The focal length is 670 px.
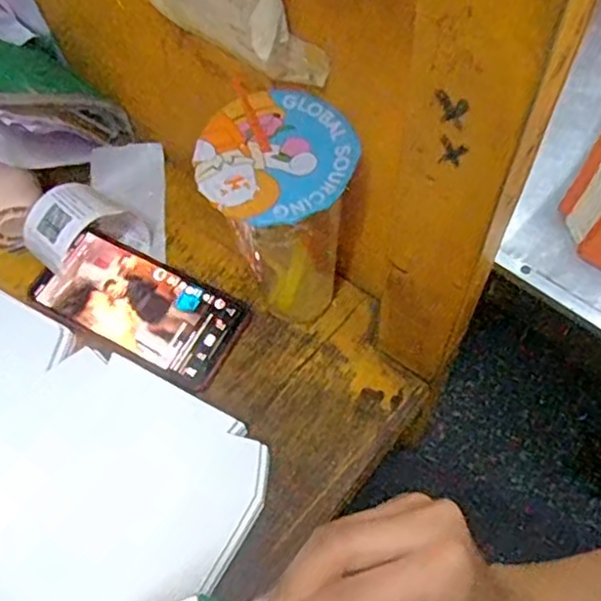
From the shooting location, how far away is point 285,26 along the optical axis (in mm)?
353

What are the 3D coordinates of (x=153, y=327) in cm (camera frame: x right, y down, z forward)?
(-11.2, 2.1, 51.3)

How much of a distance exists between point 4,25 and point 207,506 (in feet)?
1.45

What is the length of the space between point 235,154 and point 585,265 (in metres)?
0.33

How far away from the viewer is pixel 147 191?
1.898 feet

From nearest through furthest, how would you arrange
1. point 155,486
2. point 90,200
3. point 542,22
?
point 542,22 < point 155,486 < point 90,200

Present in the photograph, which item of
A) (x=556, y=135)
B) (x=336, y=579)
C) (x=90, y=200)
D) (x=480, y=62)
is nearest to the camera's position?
(x=480, y=62)

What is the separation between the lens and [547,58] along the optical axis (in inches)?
8.96

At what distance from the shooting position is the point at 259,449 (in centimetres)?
46.4

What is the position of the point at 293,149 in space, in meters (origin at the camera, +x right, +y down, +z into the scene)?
(-0.004, -0.085, 0.374)

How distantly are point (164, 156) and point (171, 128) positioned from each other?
28mm

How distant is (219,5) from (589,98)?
0.40m

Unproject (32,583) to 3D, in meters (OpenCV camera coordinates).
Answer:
(-0.171, 0.181, 0.429)

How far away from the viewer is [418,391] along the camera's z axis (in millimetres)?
494

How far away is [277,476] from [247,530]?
0.144ft

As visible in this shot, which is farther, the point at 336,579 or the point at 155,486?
the point at 155,486

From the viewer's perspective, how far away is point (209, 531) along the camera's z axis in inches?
17.24

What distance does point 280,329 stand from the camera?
0.52 m

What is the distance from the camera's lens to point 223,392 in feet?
1.63

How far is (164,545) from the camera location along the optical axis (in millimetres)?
435

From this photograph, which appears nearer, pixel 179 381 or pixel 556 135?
pixel 179 381

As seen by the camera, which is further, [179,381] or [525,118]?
[179,381]

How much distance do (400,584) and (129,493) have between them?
24.7cm
